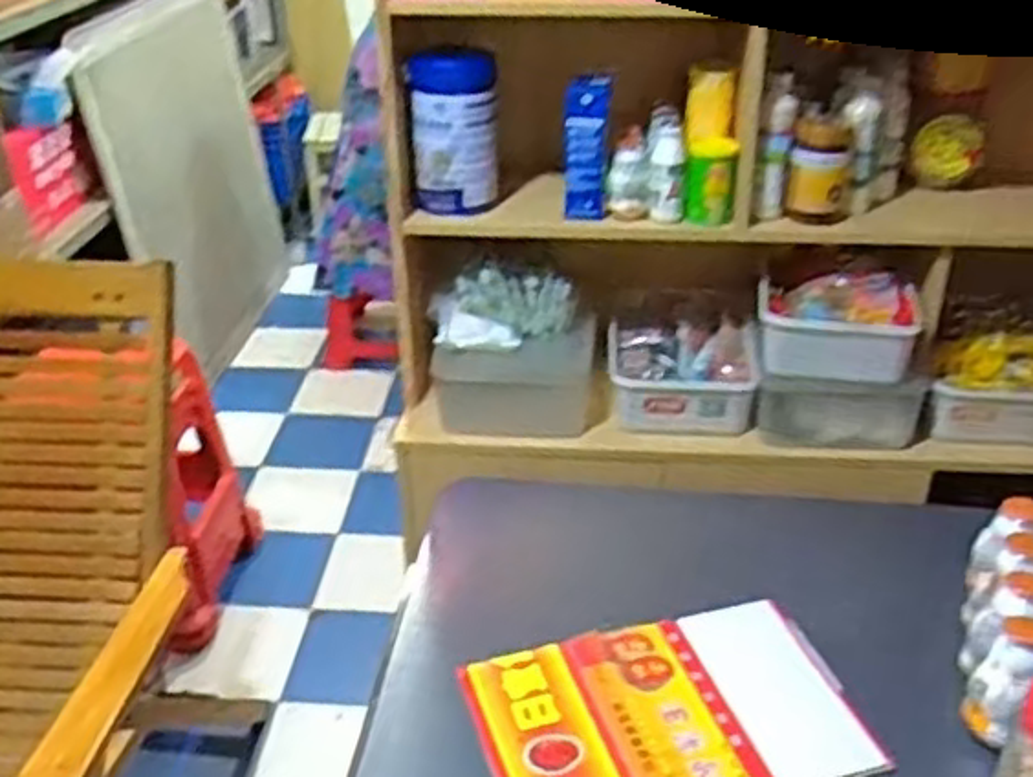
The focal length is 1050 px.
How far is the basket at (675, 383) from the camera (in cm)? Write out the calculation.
Opposite edges: (608, 375), (759, 376)
Real size ≈ 24.8 cm
Apparent size = sqrt((759 - 608)^2 + (376 - 375)^2) = 151 px
Depth = focal length * real size / apparent size = 1050 * 24.8 / 151 = 172.5 cm
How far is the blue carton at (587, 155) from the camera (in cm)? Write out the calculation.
Opposite edges: (589, 74), (580, 220)
Real size ≈ 21.8 cm
Apparent size = sqrt((589 - 580)^2 + (220 - 74)^2) = 146 px
Depth = focal length * real size / apparent size = 1050 * 21.8 / 146 = 156.8 cm
